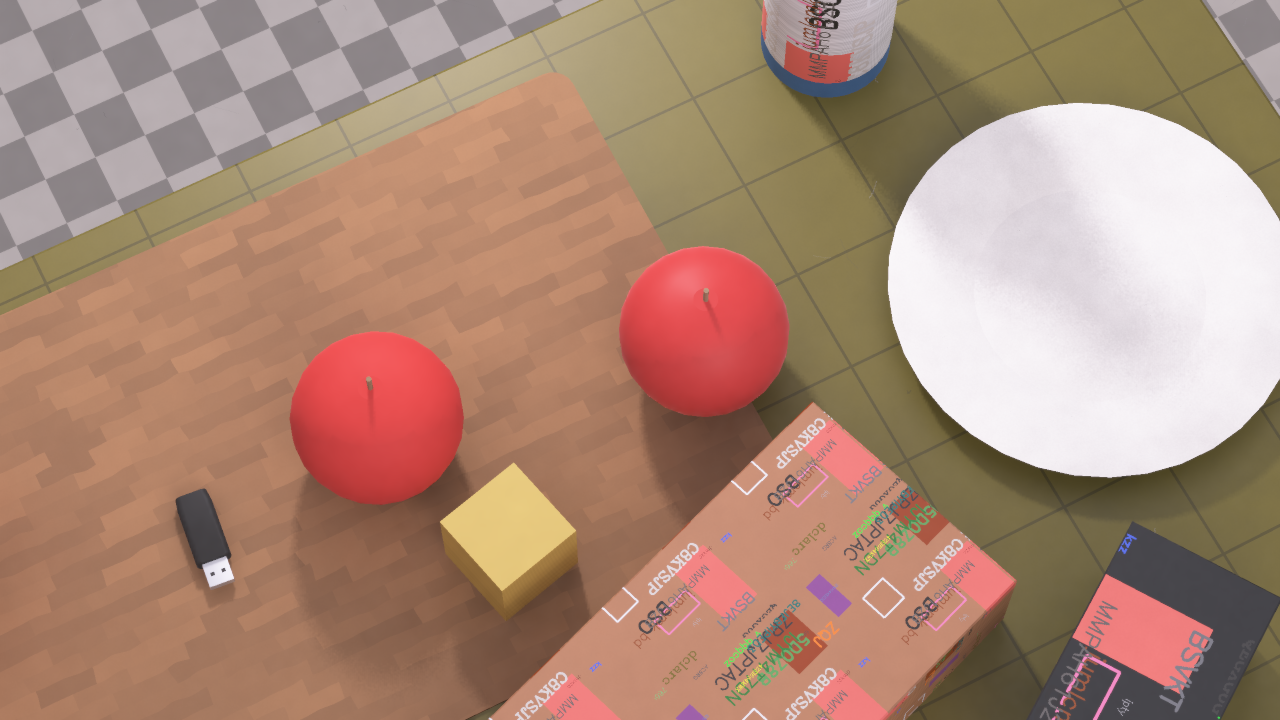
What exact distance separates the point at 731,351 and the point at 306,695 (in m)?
0.249

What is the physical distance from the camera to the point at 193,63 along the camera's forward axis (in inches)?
101.50

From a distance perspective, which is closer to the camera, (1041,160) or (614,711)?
(614,711)

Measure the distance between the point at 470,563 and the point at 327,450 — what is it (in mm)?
83

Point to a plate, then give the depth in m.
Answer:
[1090,289], 1.454 m

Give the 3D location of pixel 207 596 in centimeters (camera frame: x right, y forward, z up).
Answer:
(-20.0, 139.6, -10.9)

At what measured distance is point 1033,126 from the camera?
147.7 centimetres

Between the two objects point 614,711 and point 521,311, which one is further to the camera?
point 521,311

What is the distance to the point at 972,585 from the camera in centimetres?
134.1

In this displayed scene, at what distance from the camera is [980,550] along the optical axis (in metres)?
1.347

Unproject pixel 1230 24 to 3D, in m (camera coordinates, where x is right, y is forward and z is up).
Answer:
(0.507, 2.593, 0.288)

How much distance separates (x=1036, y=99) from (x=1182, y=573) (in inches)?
11.14

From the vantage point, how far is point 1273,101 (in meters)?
2.564

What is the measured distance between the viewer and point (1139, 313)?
4.753 ft

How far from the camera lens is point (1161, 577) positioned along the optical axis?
1329mm

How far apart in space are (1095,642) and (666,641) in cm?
18.7

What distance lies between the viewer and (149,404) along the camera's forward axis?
1434mm

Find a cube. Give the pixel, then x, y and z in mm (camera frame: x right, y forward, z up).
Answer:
[509,541], at (-59, 1361, -82)
